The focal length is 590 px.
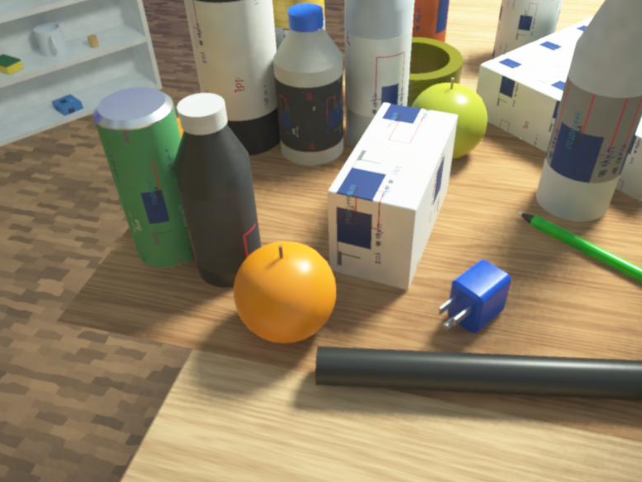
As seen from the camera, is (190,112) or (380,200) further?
(380,200)

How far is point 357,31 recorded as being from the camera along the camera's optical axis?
51.1 cm

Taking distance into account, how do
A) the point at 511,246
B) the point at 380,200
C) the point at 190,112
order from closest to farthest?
the point at 190,112 < the point at 380,200 < the point at 511,246

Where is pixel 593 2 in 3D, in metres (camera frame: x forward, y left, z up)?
(0.854, -0.392, 0.343)

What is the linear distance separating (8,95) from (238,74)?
6.331ft

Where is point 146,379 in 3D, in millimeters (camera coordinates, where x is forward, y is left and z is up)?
(1296, 380, -302)

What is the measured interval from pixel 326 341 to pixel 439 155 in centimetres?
16.0

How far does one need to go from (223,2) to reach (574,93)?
0.935 feet

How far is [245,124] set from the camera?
0.564m

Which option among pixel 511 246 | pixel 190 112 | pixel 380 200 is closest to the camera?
pixel 190 112

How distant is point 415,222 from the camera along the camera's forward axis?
407 millimetres

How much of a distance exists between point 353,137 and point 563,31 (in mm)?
272

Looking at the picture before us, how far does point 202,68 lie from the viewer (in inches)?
21.19

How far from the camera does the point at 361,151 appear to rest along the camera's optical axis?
448 millimetres

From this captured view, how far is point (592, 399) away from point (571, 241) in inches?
5.62

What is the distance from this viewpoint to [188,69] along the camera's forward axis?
2.408m

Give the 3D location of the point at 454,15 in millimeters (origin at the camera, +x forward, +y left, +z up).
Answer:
(834, -187, 316)

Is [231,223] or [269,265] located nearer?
[269,265]

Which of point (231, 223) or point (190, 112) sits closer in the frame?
point (190, 112)

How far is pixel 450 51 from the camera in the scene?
63.9 cm

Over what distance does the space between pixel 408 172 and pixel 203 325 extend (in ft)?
0.602

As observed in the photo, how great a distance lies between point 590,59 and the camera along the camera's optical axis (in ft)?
1.372

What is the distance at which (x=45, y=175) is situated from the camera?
1.884 metres
